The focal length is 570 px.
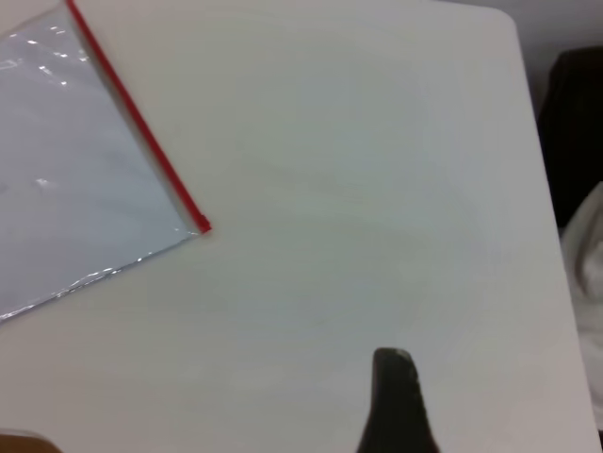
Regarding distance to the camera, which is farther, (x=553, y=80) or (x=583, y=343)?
(x=553, y=80)

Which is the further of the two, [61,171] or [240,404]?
[61,171]

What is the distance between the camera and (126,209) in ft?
1.77

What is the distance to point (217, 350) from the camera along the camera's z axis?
47.9cm

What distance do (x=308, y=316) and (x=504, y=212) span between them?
0.764ft

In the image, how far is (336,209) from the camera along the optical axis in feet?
1.85

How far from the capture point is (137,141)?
0.58 m

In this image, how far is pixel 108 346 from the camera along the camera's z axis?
47.2 cm

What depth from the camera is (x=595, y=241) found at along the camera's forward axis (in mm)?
632

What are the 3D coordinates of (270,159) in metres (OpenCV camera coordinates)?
(-0.026, -0.074, 0.588)

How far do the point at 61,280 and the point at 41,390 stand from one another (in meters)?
0.09

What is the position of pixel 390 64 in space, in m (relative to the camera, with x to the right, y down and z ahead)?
(0.111, -0.196, 0.677)

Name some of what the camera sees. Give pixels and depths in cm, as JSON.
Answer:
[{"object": "zipper", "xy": [138, 128], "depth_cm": 59.1}, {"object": "bag", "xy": [85, 169], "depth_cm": 55.9}]

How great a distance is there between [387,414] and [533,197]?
0.55 metres

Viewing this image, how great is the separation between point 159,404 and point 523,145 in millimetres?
457

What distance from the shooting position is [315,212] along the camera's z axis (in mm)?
559

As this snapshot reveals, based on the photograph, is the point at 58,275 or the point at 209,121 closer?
the point at 58,275

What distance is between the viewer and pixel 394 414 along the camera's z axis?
0.317 feet
